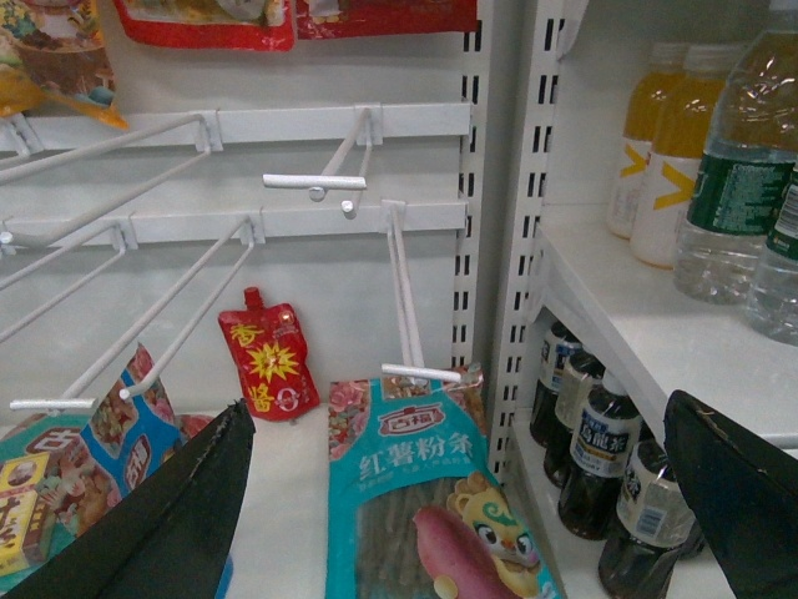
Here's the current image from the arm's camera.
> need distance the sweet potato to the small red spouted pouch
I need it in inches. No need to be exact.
10
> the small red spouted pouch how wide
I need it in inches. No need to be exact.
4
